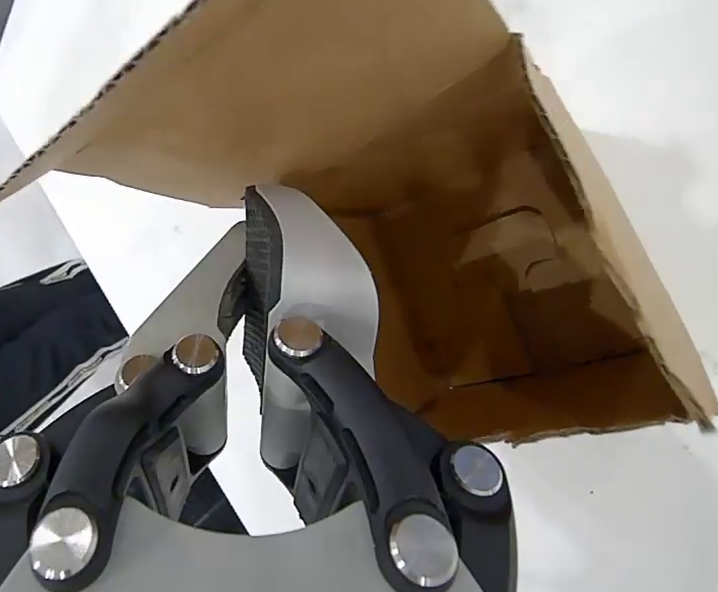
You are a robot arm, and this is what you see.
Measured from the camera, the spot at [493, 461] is 8.0 cm away.
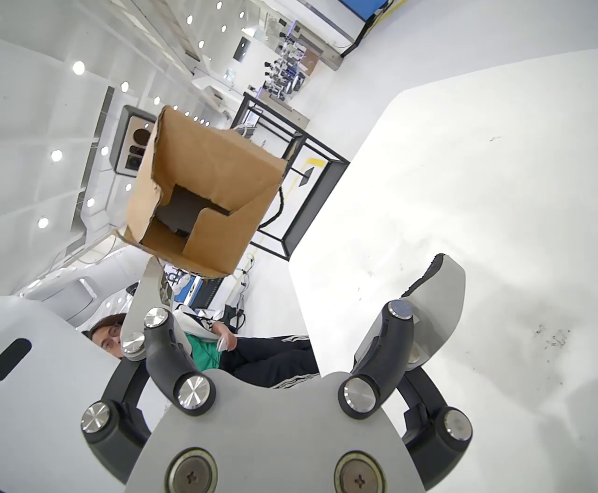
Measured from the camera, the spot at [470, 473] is 17.5 cm away.
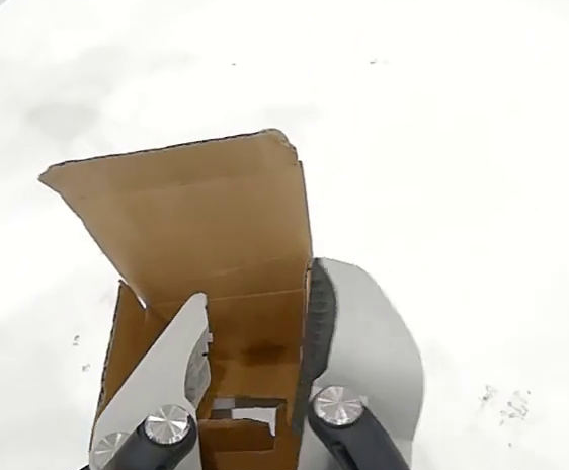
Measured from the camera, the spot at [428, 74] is 38.2 cm away.
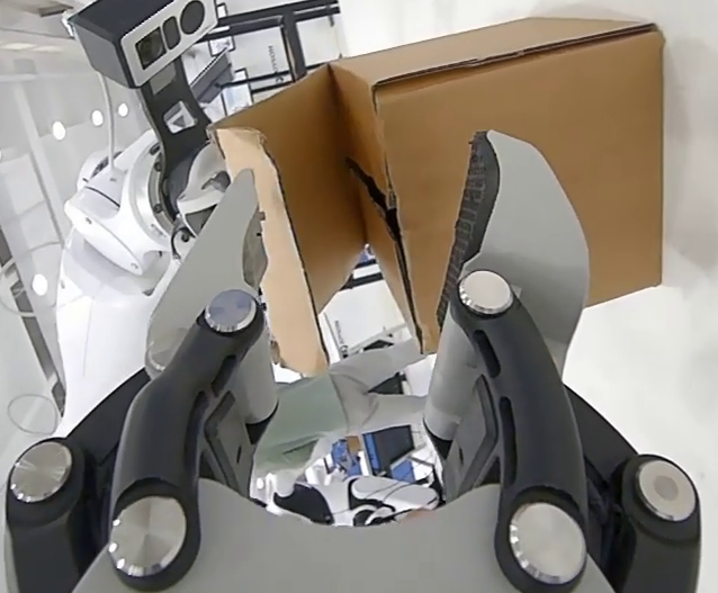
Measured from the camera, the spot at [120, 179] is 34.6 cm away.
